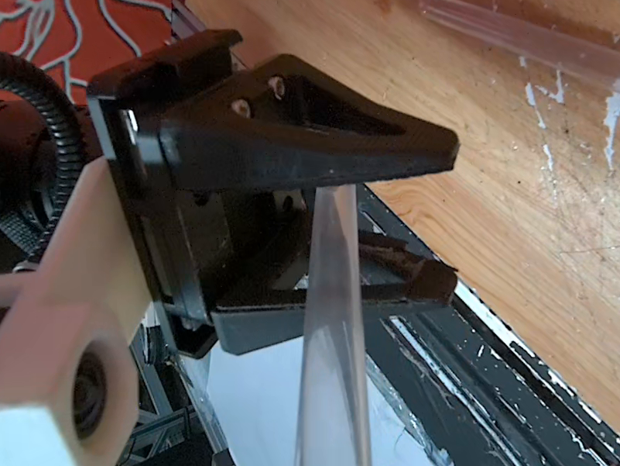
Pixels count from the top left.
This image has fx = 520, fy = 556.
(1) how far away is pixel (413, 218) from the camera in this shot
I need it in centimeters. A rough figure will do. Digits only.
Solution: 35
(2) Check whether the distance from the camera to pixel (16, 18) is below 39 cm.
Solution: no
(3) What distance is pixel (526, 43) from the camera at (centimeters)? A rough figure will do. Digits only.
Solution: 25
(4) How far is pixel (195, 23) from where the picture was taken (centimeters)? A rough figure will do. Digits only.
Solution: 61
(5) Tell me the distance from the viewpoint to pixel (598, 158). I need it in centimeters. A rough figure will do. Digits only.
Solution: 23
